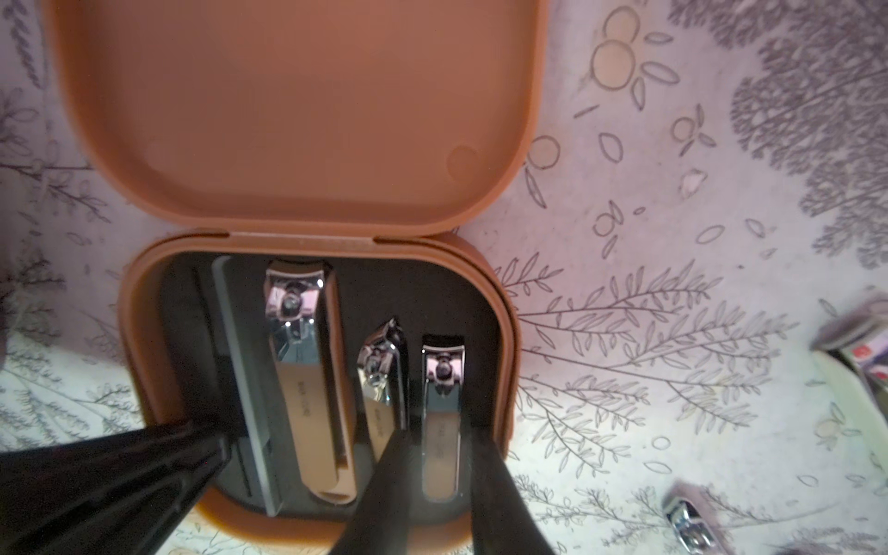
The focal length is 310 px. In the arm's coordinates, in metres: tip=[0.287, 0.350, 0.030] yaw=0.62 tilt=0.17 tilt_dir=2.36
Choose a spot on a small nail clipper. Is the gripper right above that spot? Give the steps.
Small nail clipper: pixel (443, 379)
Spot straight below the gripper: (441, 444)
Gap right in the picture ≈ 0.001 m
Gap up in the picture ≈ 0.022 m
Picture right, in the arm's axes = (cos(yaw), sin(yaw)) = (cos(0.62), sin(0.62)) = (0.814, 0.581)
Picture up, in the arm's axes = (-sin(yaw), cos(yaw)) = (-0.581, 0.814)
Move = gap right × picture right + gap up × picture up = 0.001 × (0.814, 0.581) + 0.022 × (-0.581, 0.814) = (-0.012, 0.018) m
New position = tip + move = (0.287, 0.350) + (-0.012, 0.018) = (0.275, 0.368) m
Distance to move = √((-0.012)² + 0.018²) = 0.022 m
Lined up (within 0.02 m)? 0.022 ≥ 0.02, so no
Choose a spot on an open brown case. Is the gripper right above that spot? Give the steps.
Open brown case: pixel (506, 337)
Spot straight below the gripper: (441, 444)
Gap right in the picture ≈ 0.017 m
Gap up in the picture ≈ 0.038 m
Picture right, in the arm's axes = (cos(yaw), sin(yaw)) = (cos(0.62), sin(0.62)) = (0.814, 0.581)
Picture up, in the arm's axes = (-sin(yaw), cos(yaw)) = (-0.581, 0.814)
Move = gap right × picture right + gap up × picture up = 0.017 × (0.814, 0.581) + 0.038 × (-0.581, 0.814) = (-0.008, 0.041) m
New position = tip + move = (0.287, 0.350) + (-0.008, 0.041) = (0.279, 0.391) m
Distance to move = √((-0.008)² + 0.041²) = 0.042 m
Lined up (within 0.02 m)? 0.042 ≥ 0.02, so no
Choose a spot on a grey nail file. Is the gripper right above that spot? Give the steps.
Grey nail file: pixel (239, 347)
Spot straight below the gripper: (441, 444)
Gap right in the picture ≈ -0.059 m
Gap up in the picture ≈ 0.030 m
Picture right, in the arm's axes = (cos(yaw), sin(yaw)) = (cos(0.62), sin(0.62)) = (0.814, 0.581)
Picture up, in the arm's axes = (-sin(yaw), cos(yaw)) = (-0.581, 0.814)
Move = gap right × picture right + gap up × picture up = -0.059 × (0.814, 0.581) + 0.030 × (-0.581, 0.814) = (-0.065, -0.010) m
New position = tip + move = (0.287, 0.350) + (-0.065, -0.010) = (0.222, 0.340) m
Distance to move = √((-0.065)² + (-0.010)²) = 0.066 m
Lined up (within 0.02 m)? 0.066 ≥ 0.02, so no
